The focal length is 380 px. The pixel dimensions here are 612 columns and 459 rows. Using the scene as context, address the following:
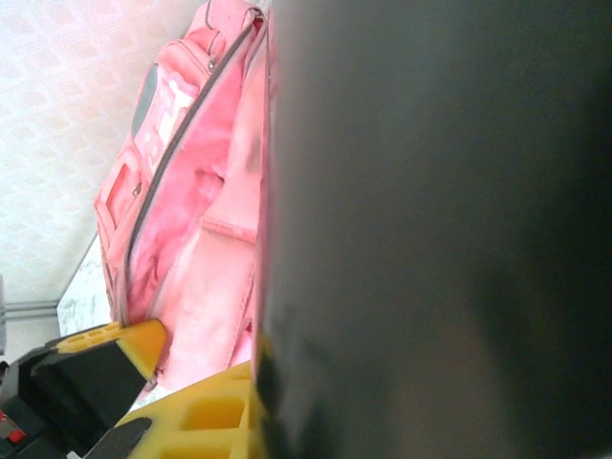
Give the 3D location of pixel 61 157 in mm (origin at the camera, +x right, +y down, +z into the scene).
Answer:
(-381, -117, 583)

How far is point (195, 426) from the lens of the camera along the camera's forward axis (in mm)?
62

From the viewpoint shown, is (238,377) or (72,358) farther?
(72,358)

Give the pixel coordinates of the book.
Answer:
(430, 229)

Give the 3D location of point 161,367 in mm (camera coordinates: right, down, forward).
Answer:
(-99, 93, 257)

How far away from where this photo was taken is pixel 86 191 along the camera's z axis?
2.179 feet

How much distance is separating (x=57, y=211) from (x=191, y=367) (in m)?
0.58

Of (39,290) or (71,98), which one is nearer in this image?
(71,98)

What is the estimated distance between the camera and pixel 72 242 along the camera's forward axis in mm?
762

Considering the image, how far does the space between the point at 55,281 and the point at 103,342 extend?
748 mm

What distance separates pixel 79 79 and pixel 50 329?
668 mm

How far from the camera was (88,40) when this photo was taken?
461 mm

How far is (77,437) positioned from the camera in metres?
0.23

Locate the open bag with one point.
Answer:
(191,220)

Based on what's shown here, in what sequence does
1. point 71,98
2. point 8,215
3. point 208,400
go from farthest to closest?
1. point 8,215
2. point 71,98
3. point 208,400

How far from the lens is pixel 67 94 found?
0.50 metres

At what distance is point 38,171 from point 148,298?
456mm

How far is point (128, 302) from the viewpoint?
27.3cm

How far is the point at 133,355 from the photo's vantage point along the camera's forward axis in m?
0.24
